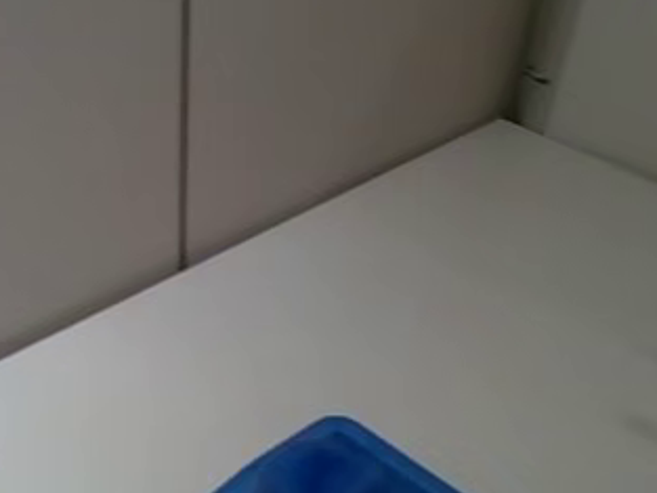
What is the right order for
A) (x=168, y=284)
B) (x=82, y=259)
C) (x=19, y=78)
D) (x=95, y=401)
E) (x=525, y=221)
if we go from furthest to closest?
(x=525, y=221), (x=168, y=284), (x=82, y=259), (x=95, y=401), (x=19, y=78)

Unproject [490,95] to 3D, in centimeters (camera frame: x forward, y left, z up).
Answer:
(83.2, -15.9, 14.9)

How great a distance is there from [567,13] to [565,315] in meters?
0.323

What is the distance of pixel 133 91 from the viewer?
47.9 centimetres

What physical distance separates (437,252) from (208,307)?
7.52 inches

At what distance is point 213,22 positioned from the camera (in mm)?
504

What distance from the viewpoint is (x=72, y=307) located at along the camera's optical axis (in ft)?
1.695

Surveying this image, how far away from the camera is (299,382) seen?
1.634 feet

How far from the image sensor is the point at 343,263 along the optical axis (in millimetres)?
611

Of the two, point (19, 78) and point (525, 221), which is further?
point (525, 221)

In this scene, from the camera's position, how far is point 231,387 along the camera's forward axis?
48.8 cm

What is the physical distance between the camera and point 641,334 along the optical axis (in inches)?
22.93

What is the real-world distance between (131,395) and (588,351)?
0.300 metres

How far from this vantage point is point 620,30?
2.462 ft

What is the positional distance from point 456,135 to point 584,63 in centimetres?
13.2

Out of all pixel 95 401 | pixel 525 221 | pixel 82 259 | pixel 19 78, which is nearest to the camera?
pixel 19 78

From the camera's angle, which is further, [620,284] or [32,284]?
[620,284]

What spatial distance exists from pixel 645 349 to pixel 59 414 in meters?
0.382

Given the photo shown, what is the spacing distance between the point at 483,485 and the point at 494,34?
47.2cm

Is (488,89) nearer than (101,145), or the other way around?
(101,145)

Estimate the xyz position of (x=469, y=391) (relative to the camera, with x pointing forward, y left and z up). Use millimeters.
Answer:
(513, -86, -89)

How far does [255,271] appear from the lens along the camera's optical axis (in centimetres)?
58.5

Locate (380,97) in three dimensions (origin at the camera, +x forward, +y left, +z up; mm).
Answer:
(684, -42, 122)
